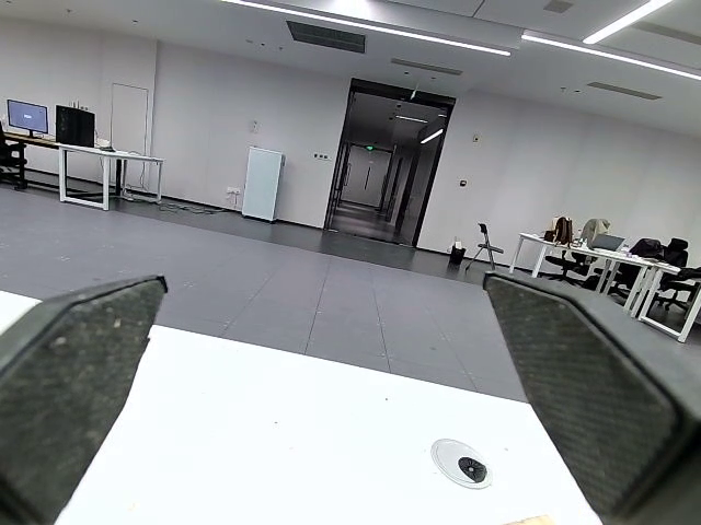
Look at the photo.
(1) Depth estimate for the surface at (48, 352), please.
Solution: That's 6.2 centimetres.
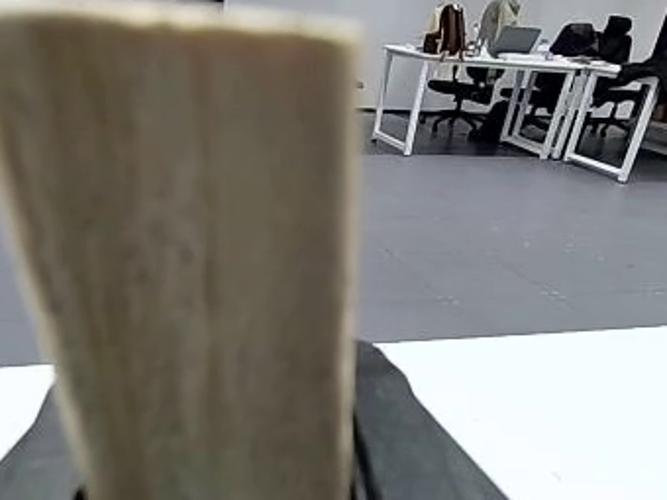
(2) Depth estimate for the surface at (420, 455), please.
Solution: That's 6.0 centimetres.
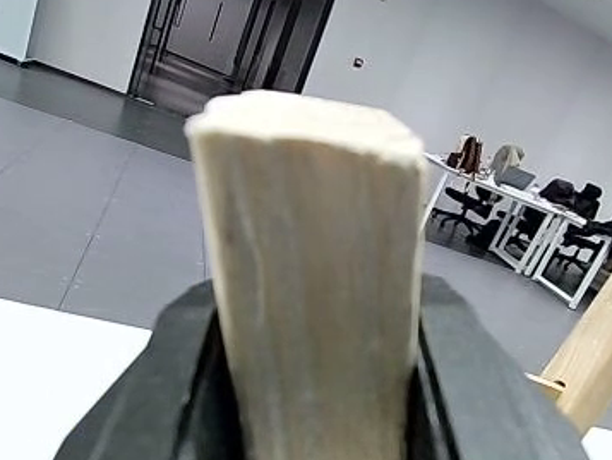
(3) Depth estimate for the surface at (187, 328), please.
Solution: That's 7.0 centimetres.
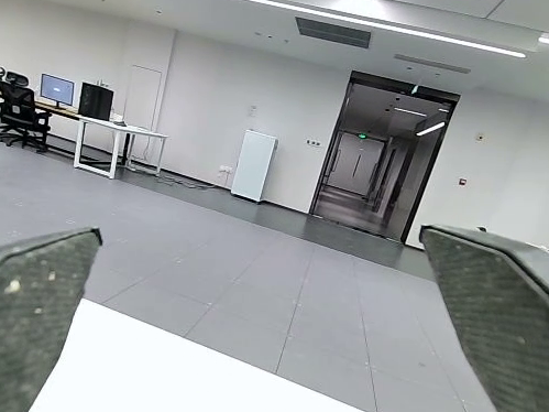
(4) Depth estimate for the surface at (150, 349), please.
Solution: That's 42.5 centimetres.
